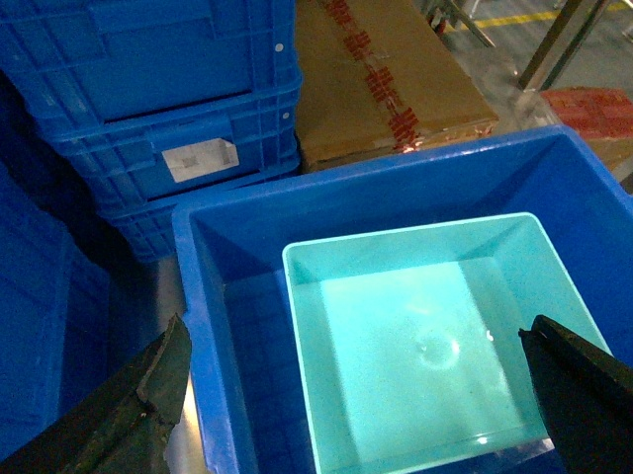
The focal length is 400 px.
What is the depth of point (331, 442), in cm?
44.3
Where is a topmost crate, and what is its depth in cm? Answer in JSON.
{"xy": [93, 63], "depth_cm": 40.0}
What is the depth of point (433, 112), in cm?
73.5
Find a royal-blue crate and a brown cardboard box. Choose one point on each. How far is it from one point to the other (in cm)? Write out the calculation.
Royal-blue crate: at (117, 157), depth ≈ 49.2 cm
Brown cardboard box: at (386, 91), depth ≈ 74.8 cm
Offset in the image plane ≈ 40.9 cm
Depth offset = 74.8 − 49.2 = 25.6 cm
Straight-line distance = √(offset in the image plane² + depth offset²) = √(40.9² + 25.6²) = 48.3 cm
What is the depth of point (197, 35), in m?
0.420
